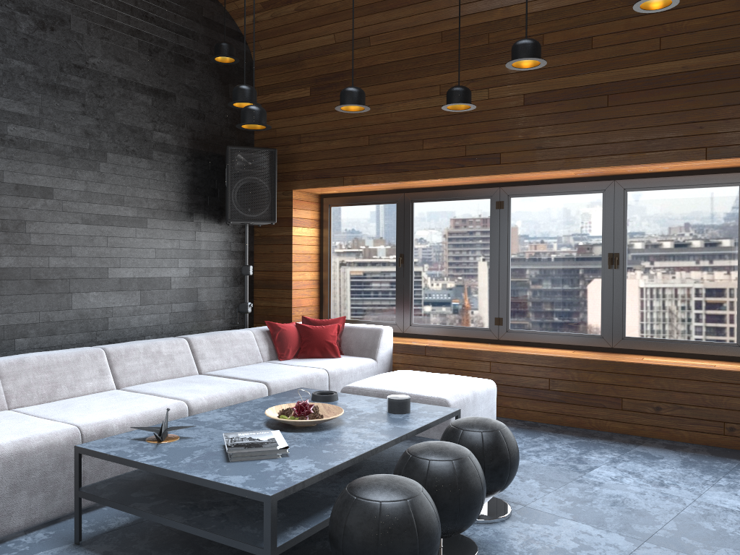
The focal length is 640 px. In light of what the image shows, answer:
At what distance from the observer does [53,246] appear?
4723mm

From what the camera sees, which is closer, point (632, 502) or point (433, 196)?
point (632, 502)

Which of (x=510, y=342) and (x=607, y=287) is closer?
(x=607, y=287)

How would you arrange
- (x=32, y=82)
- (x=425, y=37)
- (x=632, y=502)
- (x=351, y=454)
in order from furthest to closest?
(x=425, y=37)
(x=32, y=82)
(x=632, y=502)
(x=351, y=454)

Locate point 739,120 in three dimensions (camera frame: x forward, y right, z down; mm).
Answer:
(4271, 2464, -1039)

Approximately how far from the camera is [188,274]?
5825mm

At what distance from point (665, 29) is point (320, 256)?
146 inches

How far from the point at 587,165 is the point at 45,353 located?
3.91m

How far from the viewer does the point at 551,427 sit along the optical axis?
4865 millimetres

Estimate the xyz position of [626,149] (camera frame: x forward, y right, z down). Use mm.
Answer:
(4652, 1860, -921)

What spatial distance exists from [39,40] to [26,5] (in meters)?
0.23

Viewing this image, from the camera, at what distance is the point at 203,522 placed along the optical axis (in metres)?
2.45

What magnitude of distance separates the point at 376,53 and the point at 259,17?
127cm

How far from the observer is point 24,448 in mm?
2866

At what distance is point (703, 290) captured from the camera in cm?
482

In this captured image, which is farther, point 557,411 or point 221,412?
point 557,411

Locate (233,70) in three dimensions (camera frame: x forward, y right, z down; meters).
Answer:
(6.28, -1.33, -2.02)

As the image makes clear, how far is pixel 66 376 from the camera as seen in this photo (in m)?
3.79

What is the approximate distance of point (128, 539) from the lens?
285 centimetres

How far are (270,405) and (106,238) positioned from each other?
7.81 ft

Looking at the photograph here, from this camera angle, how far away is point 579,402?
4848mm

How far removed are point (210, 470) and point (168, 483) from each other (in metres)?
0.53

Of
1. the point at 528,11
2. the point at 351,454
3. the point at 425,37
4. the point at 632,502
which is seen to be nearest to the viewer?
the point at 351,454
